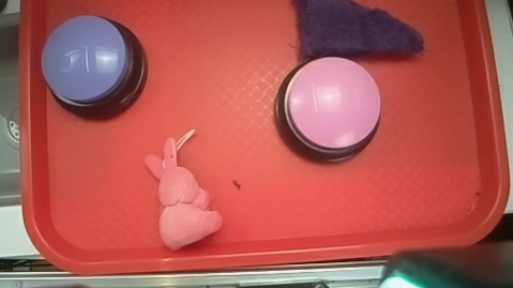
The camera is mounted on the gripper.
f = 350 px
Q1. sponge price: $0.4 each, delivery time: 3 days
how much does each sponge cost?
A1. $0.4 each

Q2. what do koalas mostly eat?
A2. koalas mostly eat eucalyptus leaves.

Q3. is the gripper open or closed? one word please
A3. open

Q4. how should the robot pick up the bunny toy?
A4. grip it gently around the body, since it looks soft and could get squashed.

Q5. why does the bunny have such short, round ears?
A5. they're actually long ears

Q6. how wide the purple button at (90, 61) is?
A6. 83 mm.

